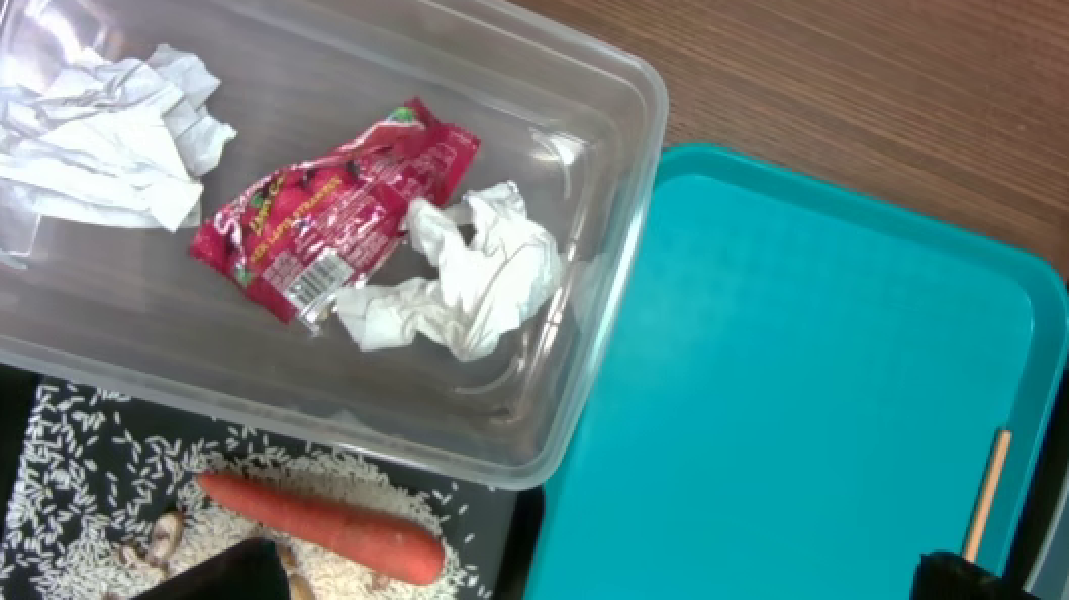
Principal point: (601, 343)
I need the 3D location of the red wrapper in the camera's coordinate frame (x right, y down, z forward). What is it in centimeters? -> -14.6, -5.4, 32.2
